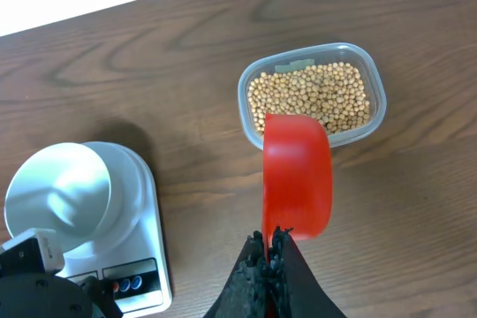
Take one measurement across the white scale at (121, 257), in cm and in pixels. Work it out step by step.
Actual span ≈ 16.2 cm
Edges: (114, 290), (141, 157)
Apparent span = √((141 - 114)² + (290 - 157)²) = 136 px
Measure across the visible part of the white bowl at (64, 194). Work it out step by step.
Actual span ≈ 12.0 cm
Edges: (12, 180), (119, 212)
Apparent span = √((119 - 12)² + (212 - 180)²) = 112 px
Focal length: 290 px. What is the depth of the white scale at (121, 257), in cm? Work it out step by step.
Depth = focal length × actual span / apparent span = 290 × 16.2 / 136 = 34.5 cm
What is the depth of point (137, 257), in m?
0.34
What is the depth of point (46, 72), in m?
0.44
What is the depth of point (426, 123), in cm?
37.8
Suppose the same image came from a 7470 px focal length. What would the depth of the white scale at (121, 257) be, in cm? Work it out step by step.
Depth = focal length × actual span / apparent span = 7470 × 16.2 / 136 = 889.8 cm
